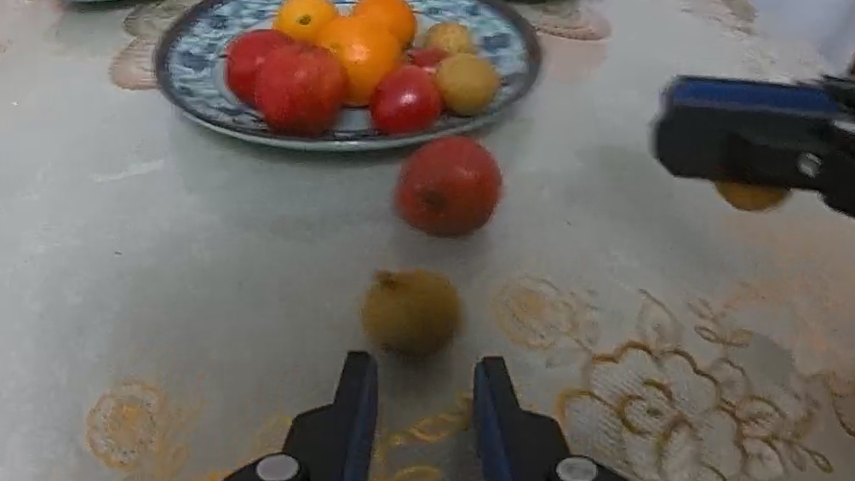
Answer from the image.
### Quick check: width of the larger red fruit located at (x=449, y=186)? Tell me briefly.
Best guess: 30 mm.

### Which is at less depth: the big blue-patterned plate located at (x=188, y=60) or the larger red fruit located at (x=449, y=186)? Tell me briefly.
Should be the larger red fruit.

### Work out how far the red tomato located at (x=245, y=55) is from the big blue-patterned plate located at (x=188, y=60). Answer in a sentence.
They're about 57 mm apart.

